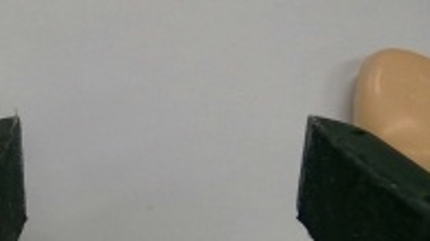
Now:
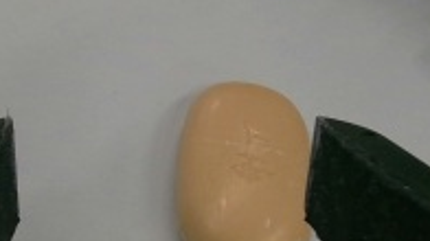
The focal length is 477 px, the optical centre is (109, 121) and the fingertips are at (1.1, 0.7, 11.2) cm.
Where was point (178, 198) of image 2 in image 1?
[357, 114]
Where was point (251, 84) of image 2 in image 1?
[413, 52]
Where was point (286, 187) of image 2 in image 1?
out of view
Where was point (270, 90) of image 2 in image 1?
out of view
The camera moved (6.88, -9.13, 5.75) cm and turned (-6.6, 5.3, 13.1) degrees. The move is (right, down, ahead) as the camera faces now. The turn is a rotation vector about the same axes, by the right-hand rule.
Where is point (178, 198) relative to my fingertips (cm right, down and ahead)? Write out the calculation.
In image 1: (357, 114)
Lens distortion: small
With the camera's turn undone = (357, 114) rotated by (6.6, -5.3, -13.1) degrees = (293, 11)
Parallax in y = 11 - 198 = -187 px
Pixels from centre = 11 - 121 = -110 px
Depth = (focal length * move down - pixels from centre * move ahead) / parallax = (477 * (-9.13) - (-110) * 5.75) / (-187) = (-4355.01 - (-632.5)) / (-187) = -3722.51 / (-187) = 19.9 cm
Right of the camera = (x - centre x) * depth / focal length = (178 - 109) * 19.9 / 477 = 2.9 cm
Down from the camera = (y - centre y) * depth / focal length = (198 - 121) * 19.9 / 477 = 3.2 cm
Offset = (right, down, depth) - fingertips = (2.9, 3.2, 19.9) - (1.1, 0.7, 11.2) = (1.8, 2.5, 8.7) cm
Would closing now pinch that exact spot? no
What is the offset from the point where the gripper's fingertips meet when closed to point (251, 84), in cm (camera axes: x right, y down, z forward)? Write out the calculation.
In image 1: (413, 52)
Lens distortion: small
With the camera's turn undone = (413, 52) rotated by (6.6, -5.3, -13.1) degrees = (334, -61)
Parallax in y = -61 - 84 = -145 px
Pixels from centre = -61 - 121 = -182 px
Depth = (focal length * move down - pixels from centre * move ahead) / parallax = (477 * (-9.13) - (-182) * 5.75) / (-145) = (-4355.01 - (-1046.5)) / (-145) = -3308.51 / (-145) = 22.8 cm
Right of the camera = (x - centre x) * depth / focal length = (251 - 109) * 22.8 / 477 = 6.8 cm
Down from the camera = (y - centre y) * depth / focal length = (84 - 121) * 22.8 / 477 = -1.8 cm
Offset = (right, down, depth) - fingertips = (6.8, -1.8, 22.8) - (1.1, 0.7, 11.2) = (5.7, -2.5, 11.6) cm
Would closing now pinch that exact spot? no
